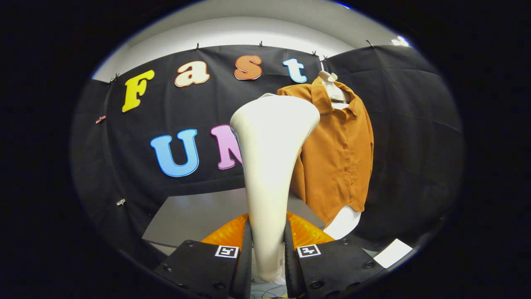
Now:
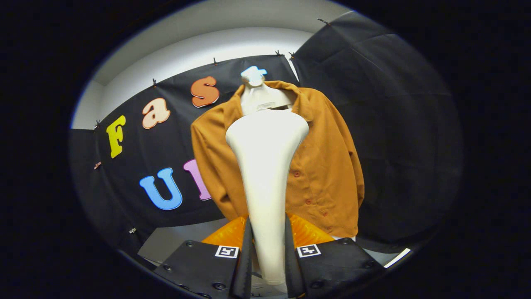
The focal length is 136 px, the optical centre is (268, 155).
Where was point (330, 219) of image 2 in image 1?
[353, 189]
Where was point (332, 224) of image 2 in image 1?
[353, 194]
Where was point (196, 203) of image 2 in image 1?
[212, 171]
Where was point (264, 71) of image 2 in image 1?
[302, 66]
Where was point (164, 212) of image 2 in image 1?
[171, 180]
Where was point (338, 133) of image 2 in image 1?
[367, 128]
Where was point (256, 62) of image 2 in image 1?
[296, 56]
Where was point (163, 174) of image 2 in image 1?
[184, 135]
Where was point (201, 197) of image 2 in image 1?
[220, 165]
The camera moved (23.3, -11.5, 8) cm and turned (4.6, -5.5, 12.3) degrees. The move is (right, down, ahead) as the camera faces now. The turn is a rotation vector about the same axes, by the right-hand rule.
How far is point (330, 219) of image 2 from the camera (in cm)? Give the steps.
Same point in image 1: (353, 189)
Lens distortion: too large to triangulate
Depth by eye: about 33.1 cm
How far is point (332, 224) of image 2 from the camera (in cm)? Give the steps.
Same point in image 1: (353, 194)
Lens distortion: too large to triangulate
Depth by eye: about 33.0 cm
